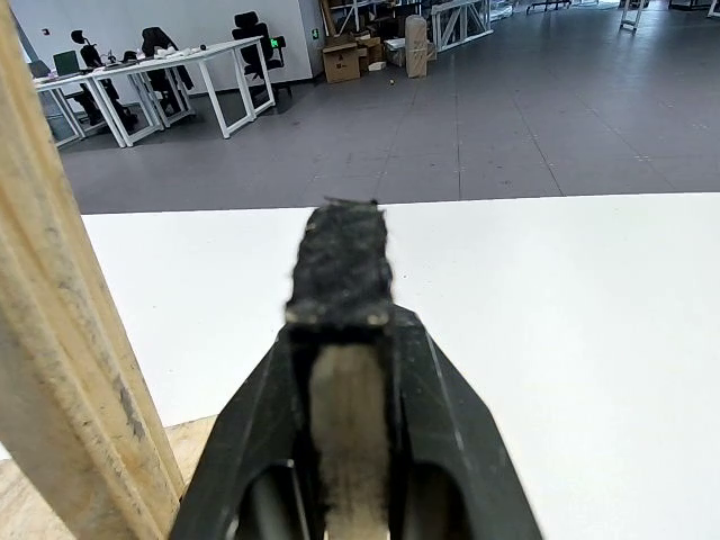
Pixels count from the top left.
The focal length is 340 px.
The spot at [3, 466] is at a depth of 17.1 cm.
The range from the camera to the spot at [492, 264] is 27.4 cm.
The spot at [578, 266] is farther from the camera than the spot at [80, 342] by 17.9 cm.
